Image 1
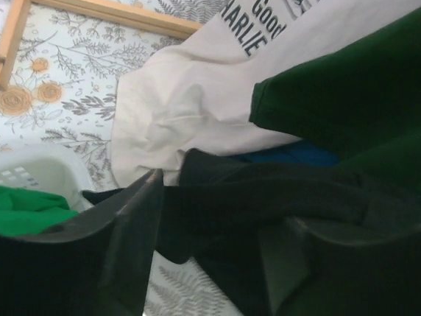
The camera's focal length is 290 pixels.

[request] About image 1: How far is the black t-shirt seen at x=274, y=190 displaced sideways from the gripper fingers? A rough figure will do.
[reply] Roughly 27 millimeters right.
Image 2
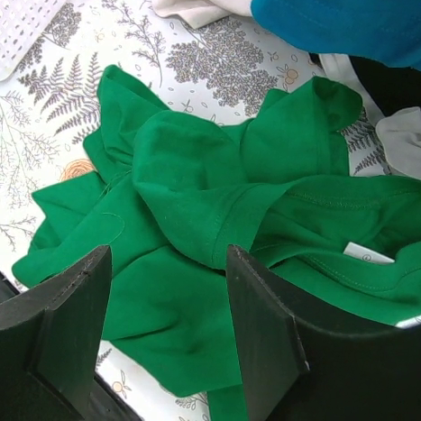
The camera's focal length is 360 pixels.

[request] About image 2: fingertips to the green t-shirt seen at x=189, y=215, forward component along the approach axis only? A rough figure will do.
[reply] Close to 47 millimeters.
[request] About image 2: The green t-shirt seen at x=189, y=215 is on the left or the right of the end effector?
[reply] right
